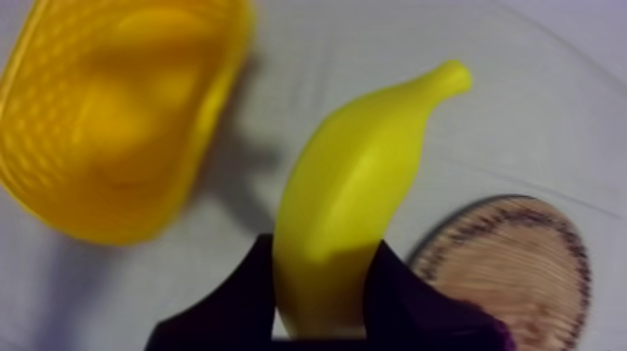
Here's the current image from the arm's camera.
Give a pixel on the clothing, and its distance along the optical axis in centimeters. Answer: I don't see any clothing in this image.
Can you see the yellow basket? Reply YES or NO. Answer: YES
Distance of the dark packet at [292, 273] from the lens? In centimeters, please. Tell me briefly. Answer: There isn't a dark packet in this view.
